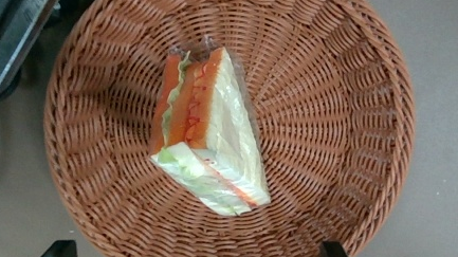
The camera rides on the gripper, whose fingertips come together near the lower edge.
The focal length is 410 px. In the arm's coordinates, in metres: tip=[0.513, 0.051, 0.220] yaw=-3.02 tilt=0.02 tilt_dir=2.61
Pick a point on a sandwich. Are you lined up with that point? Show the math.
Sandwich: pixel (208, 132)
Where the gripper would land: (209, 170)
Offset right in the picture ≈ 0.000 m
Offset up in the picture ≈ 0.027 m
Picture right, in the arm's axes = (cos(yaw), sin(yaw)) = (cos(-3.02), sin(-3.02)) = (-0.993, -0.121)
Picture up, in the arm's axes = (-sin(yaw), cos(yaw)) = (0.121, -0.993)
Move = offset right · picture right + offset up · picture up = 0.000 · (-0.993, -0.121) + 0.027 · (0.121, -0.993) = (0.003, -0.027) m
Goal = tip + move = (0.513, 0.051) + (0.003, -0.027) = (0.516, 0.024) m
Distance to move = √(0.003² + (-0.027)²) = 0.027 m
Lined up (within 0.02 m)? 0.027 ≥ 0.02, so no
